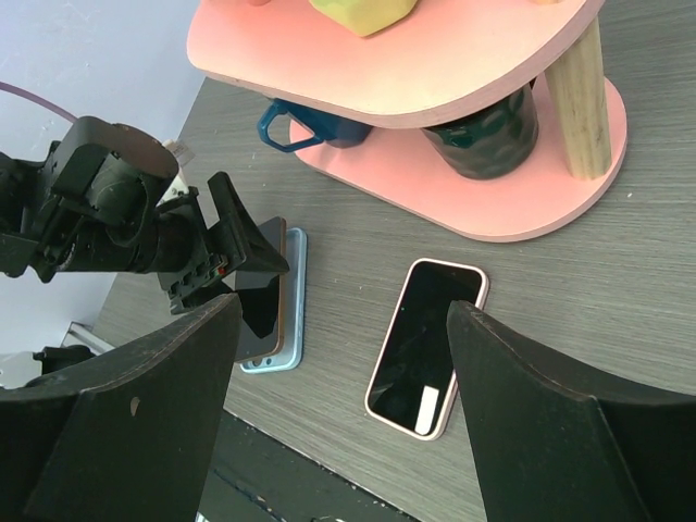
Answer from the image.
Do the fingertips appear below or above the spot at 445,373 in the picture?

above

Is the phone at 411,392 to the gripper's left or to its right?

right

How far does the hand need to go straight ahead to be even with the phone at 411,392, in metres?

0.064 metres

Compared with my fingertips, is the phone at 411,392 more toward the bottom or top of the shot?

bottom

